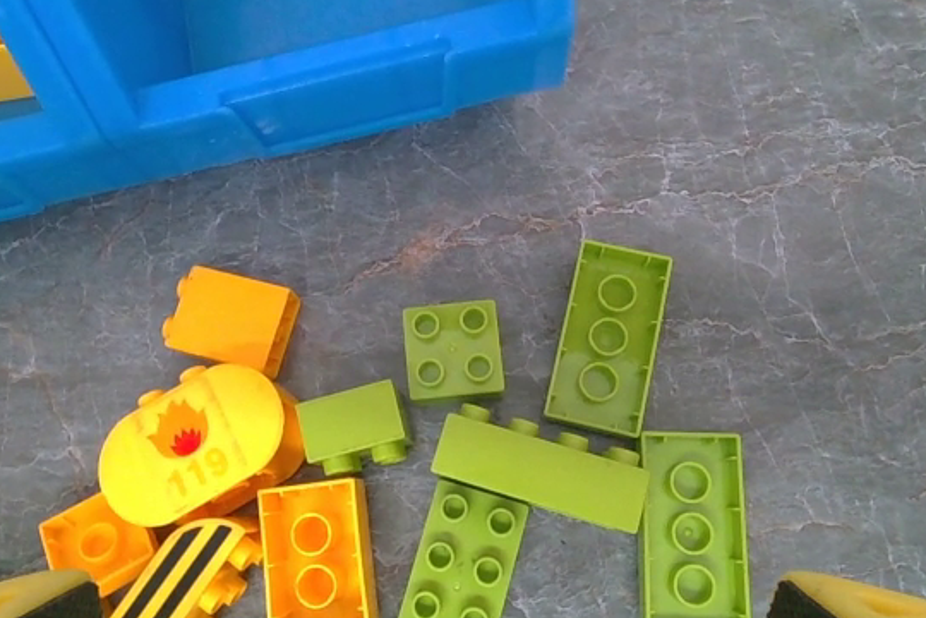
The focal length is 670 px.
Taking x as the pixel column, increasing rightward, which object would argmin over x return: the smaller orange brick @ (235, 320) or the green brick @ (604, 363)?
The smaller orange brick.
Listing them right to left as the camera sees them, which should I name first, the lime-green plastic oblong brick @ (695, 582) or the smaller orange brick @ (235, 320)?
The lime-green plastic oblong brick.
